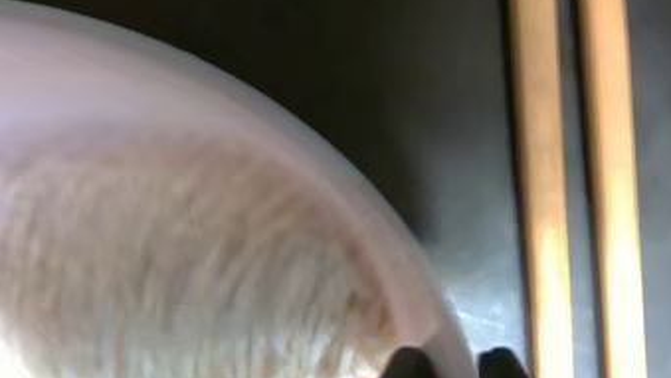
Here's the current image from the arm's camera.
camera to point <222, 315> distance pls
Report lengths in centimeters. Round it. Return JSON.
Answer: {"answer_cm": 12}
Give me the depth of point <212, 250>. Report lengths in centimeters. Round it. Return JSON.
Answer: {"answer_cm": 11}
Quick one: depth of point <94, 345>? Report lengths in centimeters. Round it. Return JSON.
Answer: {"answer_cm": 12}
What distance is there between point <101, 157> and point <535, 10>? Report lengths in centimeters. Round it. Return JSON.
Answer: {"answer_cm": 7}
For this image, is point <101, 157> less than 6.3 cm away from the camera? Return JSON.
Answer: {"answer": false}
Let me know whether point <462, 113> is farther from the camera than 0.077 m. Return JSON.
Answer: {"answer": true}
